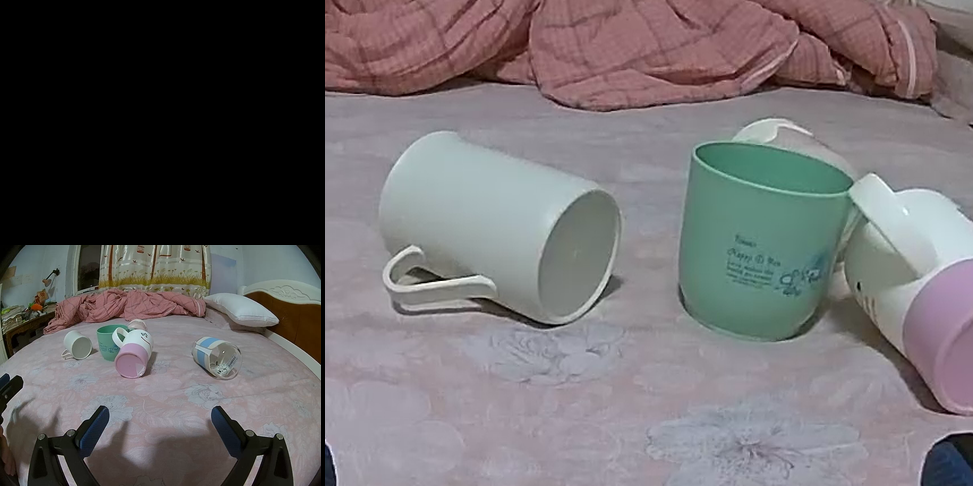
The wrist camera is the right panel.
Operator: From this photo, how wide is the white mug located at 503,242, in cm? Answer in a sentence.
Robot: To grasp the white mug located at 503,242, the gripper must open about 7.7 centimeters.
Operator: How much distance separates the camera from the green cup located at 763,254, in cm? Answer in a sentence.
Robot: Measured from the camera, the green cup located at 763,254 is 33.7 centimeters away.
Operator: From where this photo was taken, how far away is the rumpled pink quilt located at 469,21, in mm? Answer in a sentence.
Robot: The distance from the camera to the rumpled pink quilt located at 469,21 is 956 millimeters.
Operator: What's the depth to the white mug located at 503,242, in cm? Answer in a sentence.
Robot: The distance between the lens and the white mug located at 503,242 is 32.7 centimeters.
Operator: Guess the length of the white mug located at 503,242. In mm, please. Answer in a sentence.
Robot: At full length, the white mug located at 503,242 measures close to 132 millimeters.
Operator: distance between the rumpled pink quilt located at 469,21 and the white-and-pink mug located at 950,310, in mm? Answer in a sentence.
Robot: As the crow flies, the rumpled pink quilt located at 469,21 to the white-and-pink mug located at 950,310 is 843 millimeters.
